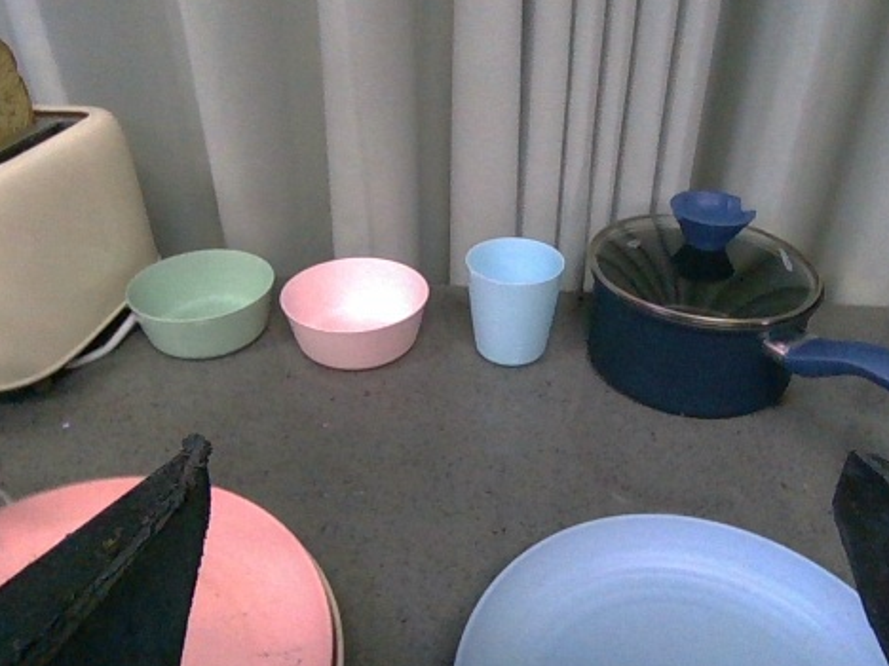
Query: With depth held fixed, what translation aligns the gripper with the pink plate @ (228, 636)? I need it in centimeters.
Result: Left: 12.1 cm, down: 26.1 cm.
Query: With depth held fixed, what translation aligns the gripper with the light blue plate @ (680, 647)? I need it in centimeters.
Result: Right: 10.6 cm, down: 27.1 cm.
Query: In gripper-forward terms, how far away is the light blue plate @ (680, 647) from the tips? I need it in centimeters.
Result: 16.6 cm.
